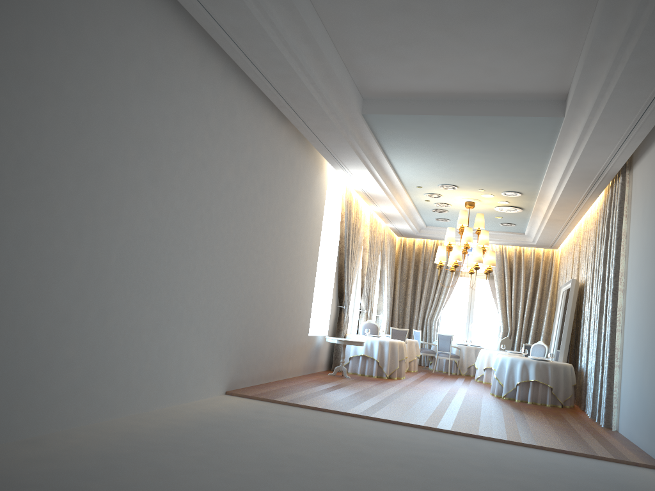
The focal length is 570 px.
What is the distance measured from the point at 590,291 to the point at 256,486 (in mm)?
9270

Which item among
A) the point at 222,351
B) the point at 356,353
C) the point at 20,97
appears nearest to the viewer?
the point at 20,97

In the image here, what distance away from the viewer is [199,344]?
6.97 m

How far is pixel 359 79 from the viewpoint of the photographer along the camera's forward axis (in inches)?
317

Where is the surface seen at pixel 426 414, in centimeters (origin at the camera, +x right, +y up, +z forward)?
(140, -237, 796)

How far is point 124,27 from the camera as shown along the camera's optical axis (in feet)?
16.9

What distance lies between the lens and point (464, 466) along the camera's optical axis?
532cm

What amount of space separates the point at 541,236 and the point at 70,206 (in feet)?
44.5

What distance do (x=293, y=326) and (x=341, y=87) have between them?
4.50m

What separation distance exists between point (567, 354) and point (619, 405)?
3.38 m

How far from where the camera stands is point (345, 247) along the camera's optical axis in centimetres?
1274

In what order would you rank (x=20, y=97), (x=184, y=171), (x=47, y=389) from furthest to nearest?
(x=184, y=171) → (x=47, y=389) → (x=20, y=97)

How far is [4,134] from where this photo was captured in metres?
4.02

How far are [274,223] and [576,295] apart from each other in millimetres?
7042

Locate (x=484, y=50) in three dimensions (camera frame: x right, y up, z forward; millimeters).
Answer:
(1884, 2337, 6805)

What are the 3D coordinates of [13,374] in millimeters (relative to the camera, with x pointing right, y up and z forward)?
(-2364, -971, 4274)

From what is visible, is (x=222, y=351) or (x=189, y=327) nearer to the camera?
(x=189, y=327)

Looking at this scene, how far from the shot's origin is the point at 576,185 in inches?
403

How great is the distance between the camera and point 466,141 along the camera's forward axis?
30.8ft

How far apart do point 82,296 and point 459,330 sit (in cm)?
2131

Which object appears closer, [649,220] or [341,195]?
[649,220]

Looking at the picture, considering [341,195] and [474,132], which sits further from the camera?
[341,195]

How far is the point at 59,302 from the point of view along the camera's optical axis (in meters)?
4.66
